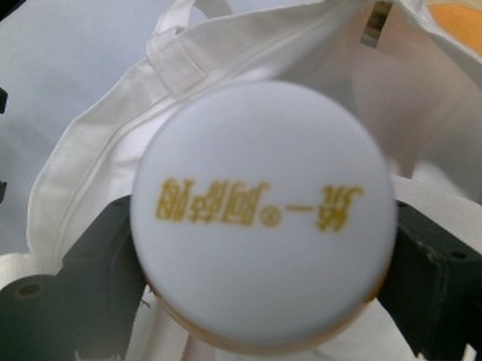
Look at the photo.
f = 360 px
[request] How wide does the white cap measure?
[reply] approximately 2.2 inches
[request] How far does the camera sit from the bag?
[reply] approximately 6.8 inches
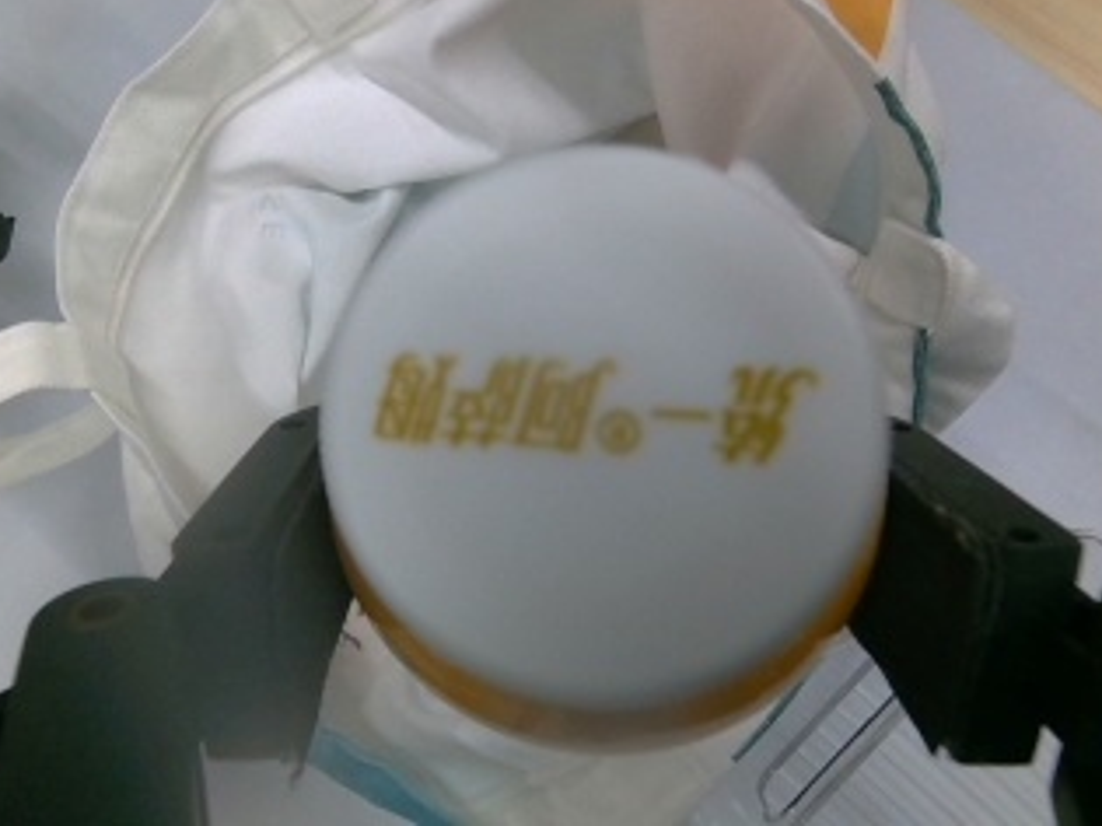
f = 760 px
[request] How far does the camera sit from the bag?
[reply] approximately 10.3 inches
